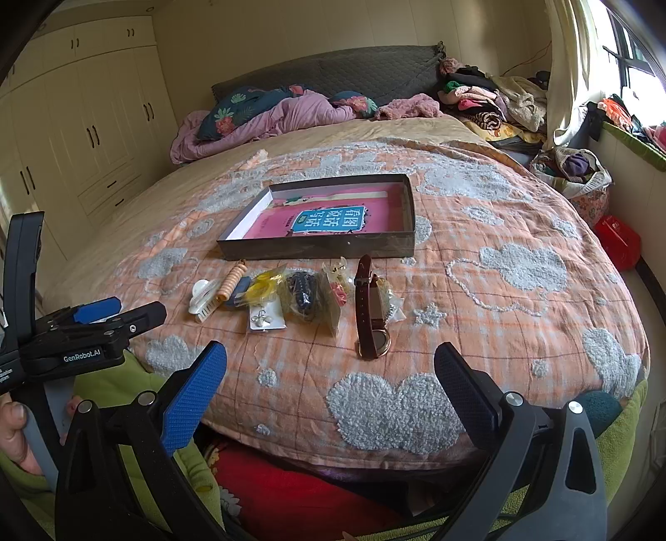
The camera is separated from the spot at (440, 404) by 0.196m.
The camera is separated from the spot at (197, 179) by 0.992m.
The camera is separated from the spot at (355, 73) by 1.629m.
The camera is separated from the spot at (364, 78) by 1.639m.
